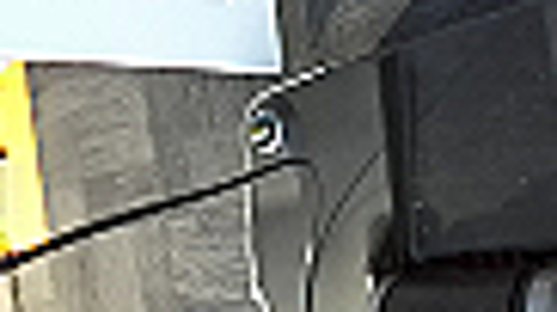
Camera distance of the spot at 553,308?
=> ~0.386 m.
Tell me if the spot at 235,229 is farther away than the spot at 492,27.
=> Yes.
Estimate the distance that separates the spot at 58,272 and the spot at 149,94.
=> ~0.685 m.
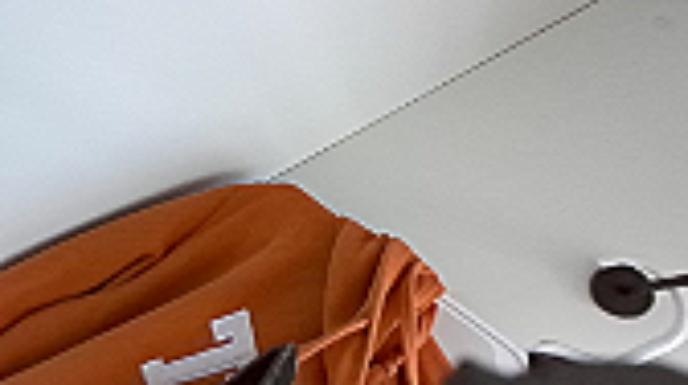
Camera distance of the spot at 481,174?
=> ~0.360 m.
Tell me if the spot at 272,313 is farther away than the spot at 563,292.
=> No.
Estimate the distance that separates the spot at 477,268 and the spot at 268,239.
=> ~0.192 m.
